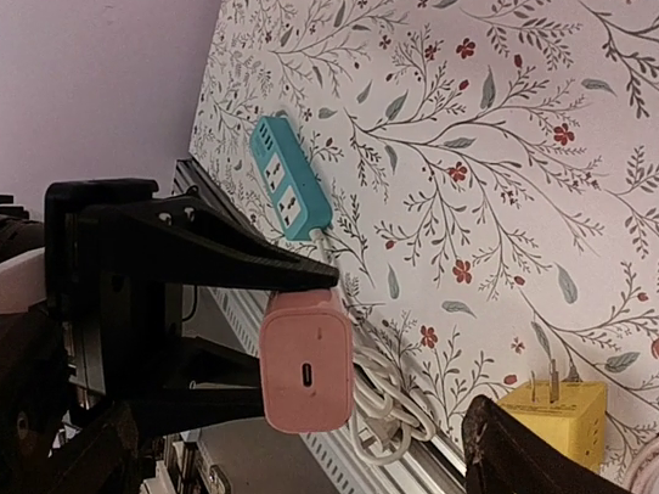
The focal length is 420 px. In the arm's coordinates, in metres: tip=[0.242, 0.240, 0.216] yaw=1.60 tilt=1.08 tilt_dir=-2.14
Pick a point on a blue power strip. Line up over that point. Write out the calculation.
Blue power strip: at (299, 202)
Going straight down, the gripper lands at: (299, 427)
Offset right in the image ~ -0.264 m
Offset up in the image ~ 0.091 m
Image right, in the arm's axes = (cos(yaw), sin(yaw)) = (cos(1.60), sin(1.60)) = (-0.029, 1.000)
Image up, in the arm's axes = (-sin(yaw), cos(yaw)) = (-1.000, -0.029)
Move = offset right * image right + offset up * image up = -0.264 * (-0.029, 1.000) + 0.091 * (-1.000, -0.029) = (-0.083, -0.267) m
New position = tip + move = (0.242, 0.240) + (-0.083, -0.267) = (0.159, -0.027) m
Distance to move = sqrt((-0.083)**2 + (-0.267)**2) = 0.280 m
Lined up before moving (within 0.02 m)? 0.280 >= 0.02, so no
